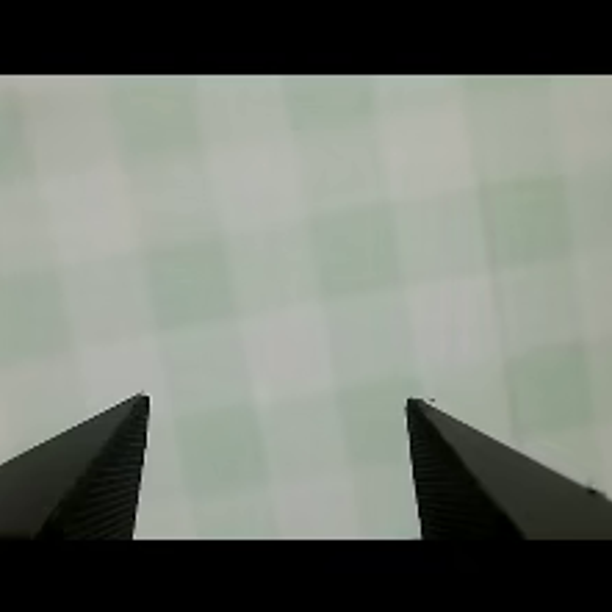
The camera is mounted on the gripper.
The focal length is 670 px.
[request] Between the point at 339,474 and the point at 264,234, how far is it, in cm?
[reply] I get 11.6cm.
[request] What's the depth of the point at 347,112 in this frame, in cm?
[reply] The depth is 29.5cm.
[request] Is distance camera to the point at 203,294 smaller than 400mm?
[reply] yes
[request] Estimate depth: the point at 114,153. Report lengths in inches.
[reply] About 11.6in.
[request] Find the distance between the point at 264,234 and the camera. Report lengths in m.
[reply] I'd say 0.299m.
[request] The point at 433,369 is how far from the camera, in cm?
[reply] About 30.5cm from the camera.
